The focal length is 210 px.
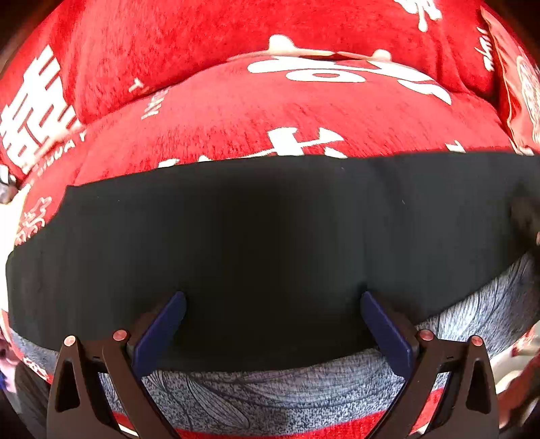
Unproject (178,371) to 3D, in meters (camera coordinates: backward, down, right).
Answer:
(-0.092, 0.082, -0.054)

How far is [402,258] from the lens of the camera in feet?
0.35

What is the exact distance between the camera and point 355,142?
6.26 inches

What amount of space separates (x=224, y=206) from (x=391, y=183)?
0.373ft

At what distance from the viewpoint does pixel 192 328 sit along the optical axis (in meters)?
0.10

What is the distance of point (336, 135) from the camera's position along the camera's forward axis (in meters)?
0.16

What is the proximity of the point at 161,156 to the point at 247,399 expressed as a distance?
213 mm

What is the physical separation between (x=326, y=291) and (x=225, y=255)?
59 mm

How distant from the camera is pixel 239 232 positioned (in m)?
0.12

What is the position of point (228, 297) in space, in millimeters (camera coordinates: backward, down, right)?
(-108, 36, -23)

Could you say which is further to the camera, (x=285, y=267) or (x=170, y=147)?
(x=170, y=147)

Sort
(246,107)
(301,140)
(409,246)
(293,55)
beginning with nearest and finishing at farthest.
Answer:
(409,246), (301,140), (246,107), (293,55)

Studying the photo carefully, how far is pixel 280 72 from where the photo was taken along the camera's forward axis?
242mm

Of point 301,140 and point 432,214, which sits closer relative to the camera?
point 432,214

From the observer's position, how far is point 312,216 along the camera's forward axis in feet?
0.39

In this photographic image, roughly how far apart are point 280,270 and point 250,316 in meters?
0.03

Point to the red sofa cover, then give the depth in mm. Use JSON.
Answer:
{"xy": [236, 111], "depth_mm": 196}

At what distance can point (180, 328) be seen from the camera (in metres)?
0.10
